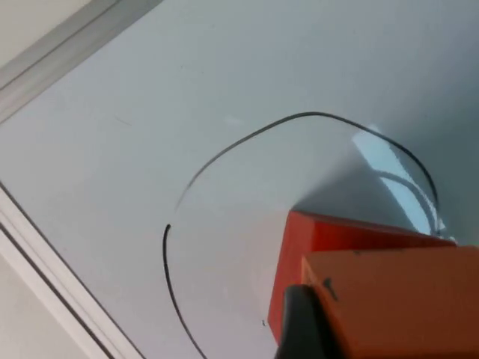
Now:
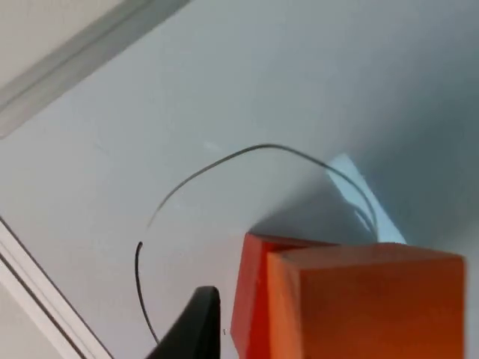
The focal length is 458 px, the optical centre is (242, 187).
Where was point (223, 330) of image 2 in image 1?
[262, 321]
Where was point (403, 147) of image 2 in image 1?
[468, 112]
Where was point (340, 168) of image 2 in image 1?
[394, 139]
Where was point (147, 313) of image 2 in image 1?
[177, 303]
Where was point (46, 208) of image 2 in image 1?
[62, 187]
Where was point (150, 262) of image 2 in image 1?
[179, 247]
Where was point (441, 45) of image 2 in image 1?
out of view
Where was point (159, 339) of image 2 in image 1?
[190, 333]
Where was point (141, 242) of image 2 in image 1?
[169, 225]
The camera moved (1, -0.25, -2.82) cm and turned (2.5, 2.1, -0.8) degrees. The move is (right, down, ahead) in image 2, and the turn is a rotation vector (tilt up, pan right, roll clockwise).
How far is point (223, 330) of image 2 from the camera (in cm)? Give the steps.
Same point in image 1: (262, 321)
Lens distortion: small
Without the rotation = (262, 321) rotated by (-2.5, -2.1, 0.8) degrees = (243, 343)
Shift in x = 243 − 223 = 20 px
Pixels from centre = 243 − 242 = 1 px
Depth = (focal length × move right − pixels from centre × move ahead) ÷ shift = (458 × 1 − 1 × (-2.82)) ÷ 20 = (458 − (-2.82)) ÷ 20 = 460.82 ÷ 20 = 23.0 cm
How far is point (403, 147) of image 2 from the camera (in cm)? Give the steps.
Same point in image 1: (468, 112)
Lens distortion: small
Without the rotation = (468, 112) rotated by (-2.5, -2.1, 0.8) degrees = (447, 136)
Shift in x = 447 − 403 = 44 px
Pixels from centre = 447 − 242 = 205 px
Depth = (focal length × move right − pixels from centre × move ahead) ÷ shift = (458 × 1 − 205 × (-2.82)) ÷ 44 = (458 − (-578.1)) ÷ 44 = 1036.1 ÷ 44 = 23.5 cm
